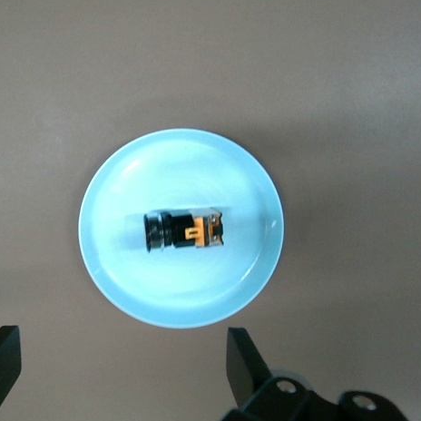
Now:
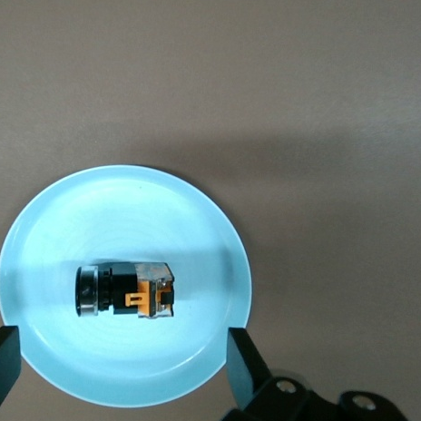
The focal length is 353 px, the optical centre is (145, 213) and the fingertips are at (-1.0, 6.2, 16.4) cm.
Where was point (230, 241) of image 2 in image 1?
[263, 184]
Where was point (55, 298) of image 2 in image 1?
[124, 246]
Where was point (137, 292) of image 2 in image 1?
[194, 227]
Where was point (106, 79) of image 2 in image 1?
[151, 64]
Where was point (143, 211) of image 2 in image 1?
[190, 167]
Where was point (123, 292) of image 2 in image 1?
[183, 227]
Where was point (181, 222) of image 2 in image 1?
[222, 173]
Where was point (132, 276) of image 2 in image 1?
[188, 216]
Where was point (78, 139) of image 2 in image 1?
[132, 114]
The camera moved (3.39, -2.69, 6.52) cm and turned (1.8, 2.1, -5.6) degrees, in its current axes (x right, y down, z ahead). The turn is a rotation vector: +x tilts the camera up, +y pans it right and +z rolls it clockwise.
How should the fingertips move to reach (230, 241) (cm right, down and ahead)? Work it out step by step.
Match in image 1: (263, 184)
Lens distortion: small
Corrected for the turn = (263, 184) rotated by (-1.8, -2.1, 5.6) degrees = (250, 206)
Disparity in y = 206 - 241 = -35 px
Pixels from centre = 206 - 213 = -7 px
Depth = (focal length * move down - pixels from centre * move ahead) / disparity = (353 * (-2.69) - (-7) * 6.52) / (-35) = (-949.57 - (-45.64)) / (-35) = -903.93 / (-35) = 25.8 cm
Right of the camera = (x - centre x) * depth / focal length = (230 - 145) * 25.8 / 353 = 6.2 cm
Down from the camera = (y - centre y) * depth / focal length = (241 - 213) * 25.8 / 353 = 2.0 cm
From the fingertips = (right, down, depth) - fingertips = (6.2, 2.0, 25.8) - (-1.0, 6.2, 16.4) = (7.2, -4.2, 9.4) cm
Between the fingers? no
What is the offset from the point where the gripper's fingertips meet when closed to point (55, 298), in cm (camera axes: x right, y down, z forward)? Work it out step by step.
Match in image 1: (124, 246)
Lens distortion: small
Corrected for the turn = (124, 246) rotated by (-1.8, -2.1, 5.6) degrees = (107, 254)
Disparity in x = 107 - 55 = 52 px
Pixels from centre = 107 - 145 = -38 px
Depth = (focal length * move right - pixels from centre * move ahead) / disparity = (353 * 3.39 - (-38) * 6.52) / 52 = (1196.67 - (-247.76)) / 52 = 1444.43 / 52 = 27.8 cm
Right of the camera = (x - centre x) * depth / focal length = (55 - 145) * 27.8 / 353 = -7.1 cm
Down from the camera = (y - centre y) * depth / focal length = (298 - 213) * 27.8 / 353 = 6.7 cm
From the fingertips = (right, down, depth) - fingertips = (-7.1, 6.7, 27.8) - (-1.0, 6.2, 16.4) = (-6.1, 0.5, 11.4) cm
Between the fingers? no
